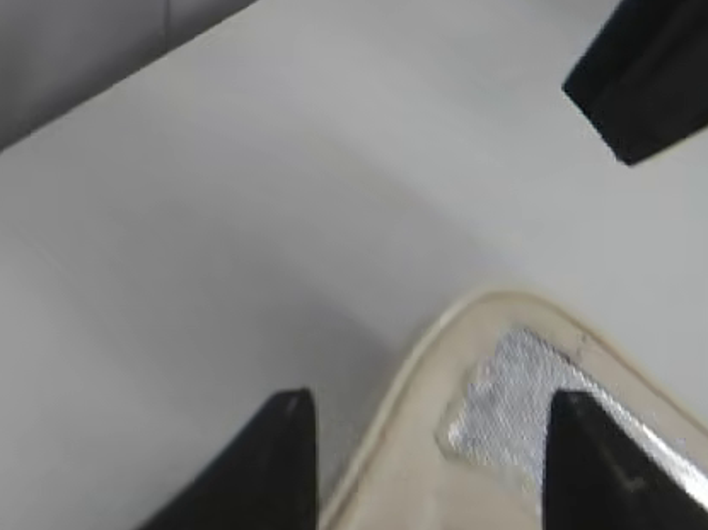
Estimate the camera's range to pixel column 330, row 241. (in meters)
0.379 m
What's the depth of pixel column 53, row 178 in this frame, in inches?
14.3 in
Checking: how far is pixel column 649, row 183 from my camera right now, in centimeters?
43.4 cm
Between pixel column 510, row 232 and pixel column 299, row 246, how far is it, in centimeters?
10.4 cm
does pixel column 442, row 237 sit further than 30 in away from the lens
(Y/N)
N
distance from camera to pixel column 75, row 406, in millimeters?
318 mm
